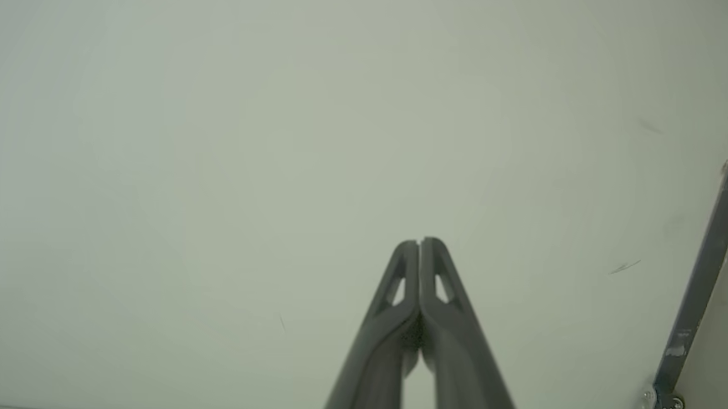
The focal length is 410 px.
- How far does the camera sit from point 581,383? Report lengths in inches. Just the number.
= 35.4
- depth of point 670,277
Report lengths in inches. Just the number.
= 30.1
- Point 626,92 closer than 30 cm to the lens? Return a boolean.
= false
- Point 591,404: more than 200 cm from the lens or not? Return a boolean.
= false
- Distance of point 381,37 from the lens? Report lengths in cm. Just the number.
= 68.1
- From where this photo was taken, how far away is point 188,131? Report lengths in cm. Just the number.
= 77.5
